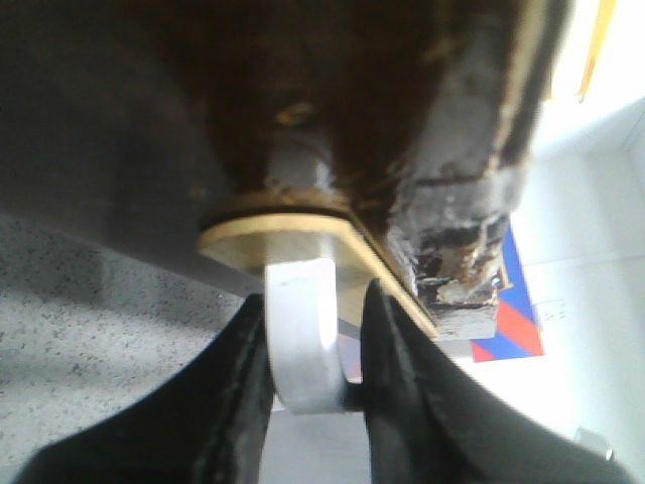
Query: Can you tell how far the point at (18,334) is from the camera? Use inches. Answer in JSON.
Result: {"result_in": 8.0}
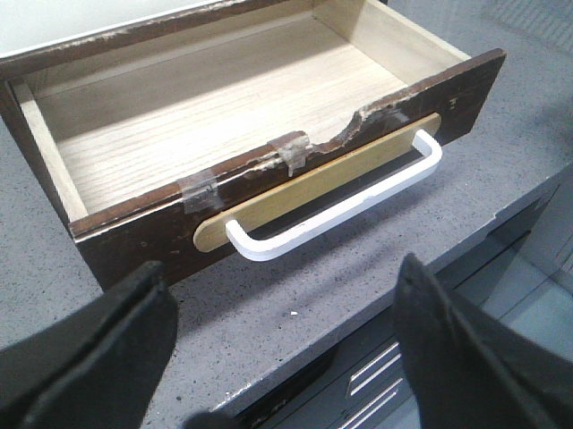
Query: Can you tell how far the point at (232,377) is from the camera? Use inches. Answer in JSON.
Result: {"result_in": 13.7}
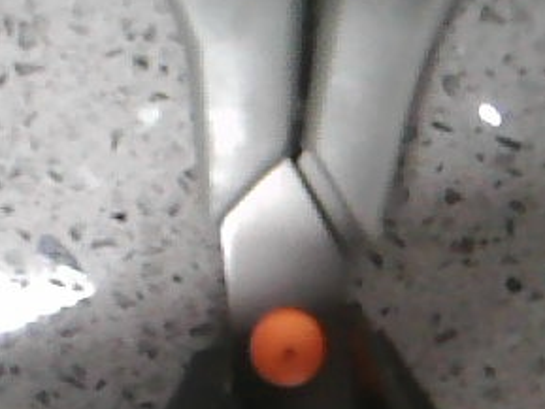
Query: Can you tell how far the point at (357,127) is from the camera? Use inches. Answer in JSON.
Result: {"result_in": 4.0}
